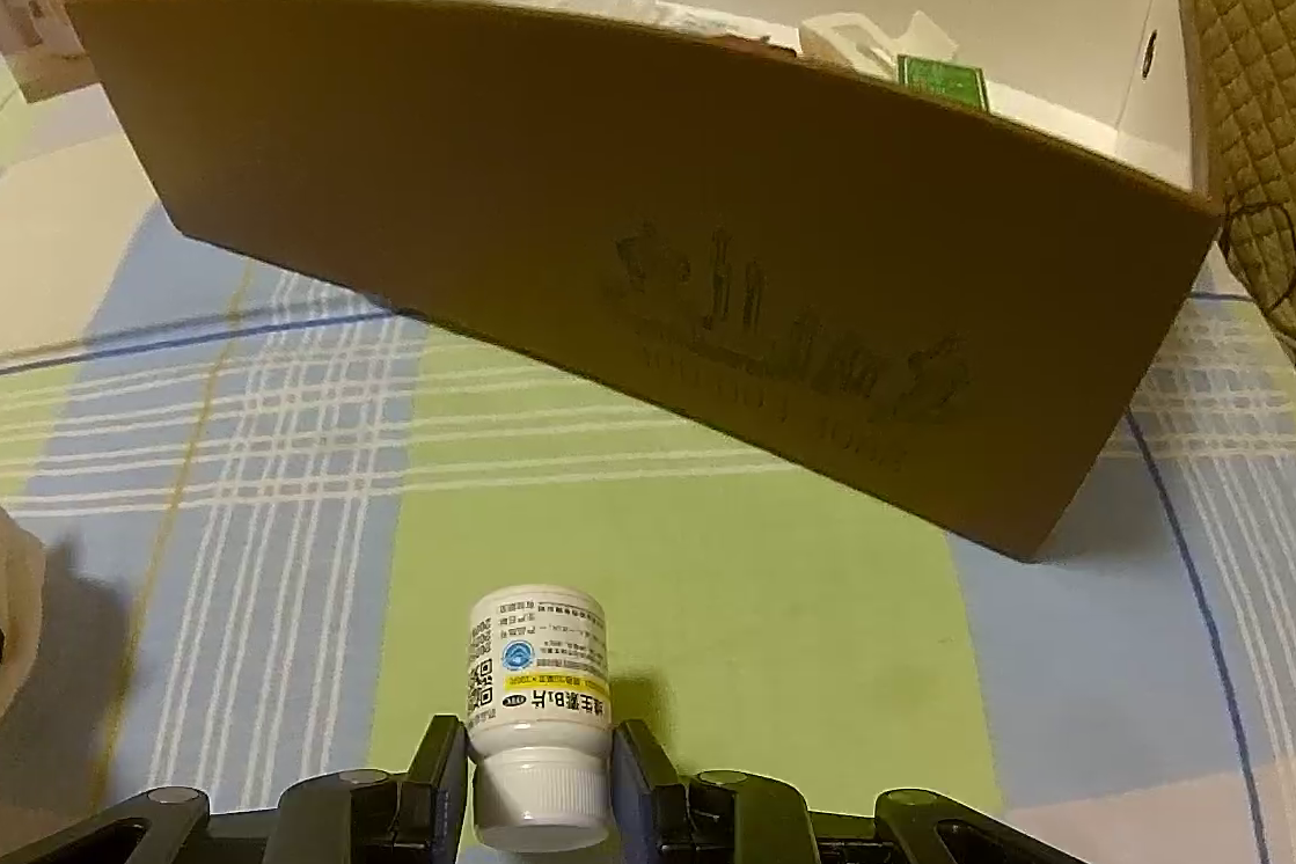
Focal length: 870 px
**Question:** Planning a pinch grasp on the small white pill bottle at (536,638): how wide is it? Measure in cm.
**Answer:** 2.3 cm.

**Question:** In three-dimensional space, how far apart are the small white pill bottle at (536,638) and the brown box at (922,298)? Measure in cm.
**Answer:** 10.1 cm.

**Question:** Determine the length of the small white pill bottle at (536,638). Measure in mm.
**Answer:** 45 mm.

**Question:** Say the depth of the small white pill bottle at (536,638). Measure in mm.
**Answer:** 142 mm.

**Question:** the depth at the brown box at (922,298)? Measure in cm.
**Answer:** 15.7 cm.

